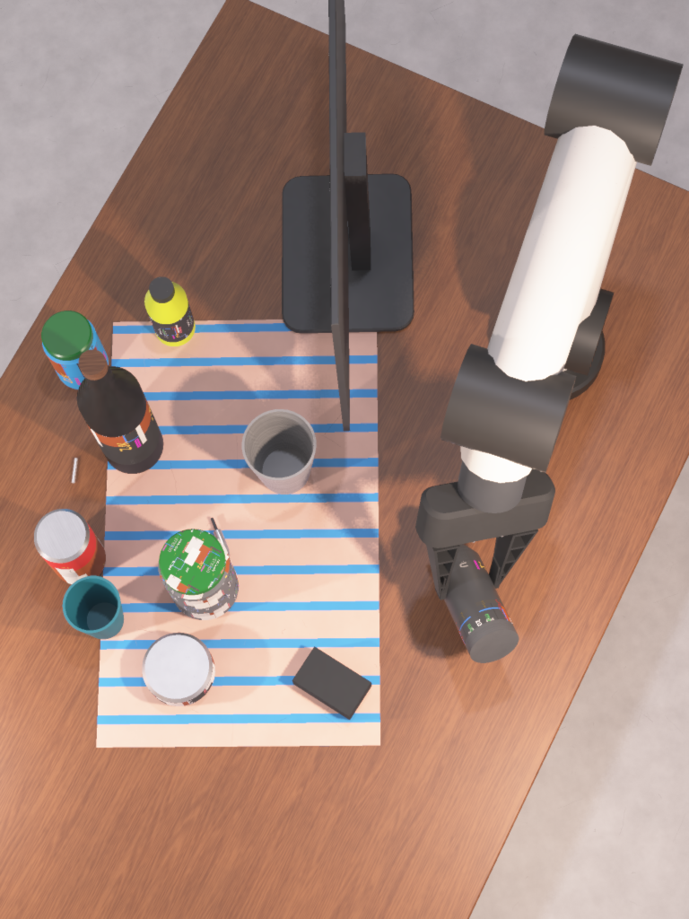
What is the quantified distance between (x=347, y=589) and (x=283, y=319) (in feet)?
1.187

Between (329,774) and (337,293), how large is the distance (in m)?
0.624

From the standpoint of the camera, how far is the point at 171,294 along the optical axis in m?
2.102

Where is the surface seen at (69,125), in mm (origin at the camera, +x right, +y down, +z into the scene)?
(-481, -584, 3020)

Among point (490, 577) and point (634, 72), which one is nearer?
point (634, 72)

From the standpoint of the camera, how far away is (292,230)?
2.250 metres

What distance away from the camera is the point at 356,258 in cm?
219.3

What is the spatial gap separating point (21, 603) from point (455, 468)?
0.563 meters

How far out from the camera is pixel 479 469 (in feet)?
5.934

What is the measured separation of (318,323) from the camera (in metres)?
2.210

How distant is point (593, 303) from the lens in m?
2.022

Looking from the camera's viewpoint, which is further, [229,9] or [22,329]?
[22,329]

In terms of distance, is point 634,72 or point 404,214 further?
point 404,214

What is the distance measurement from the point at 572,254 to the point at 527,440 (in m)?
0.192

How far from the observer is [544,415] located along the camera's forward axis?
1732mm

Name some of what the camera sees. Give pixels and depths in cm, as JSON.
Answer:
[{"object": "box", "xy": [332, 683], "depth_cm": 205.5}, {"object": "bottle", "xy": [479, 609], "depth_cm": 194.6}]

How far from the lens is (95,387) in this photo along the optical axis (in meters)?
1.928

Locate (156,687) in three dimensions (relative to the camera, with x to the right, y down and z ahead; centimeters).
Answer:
(-22.4, 27.2, 205.4)
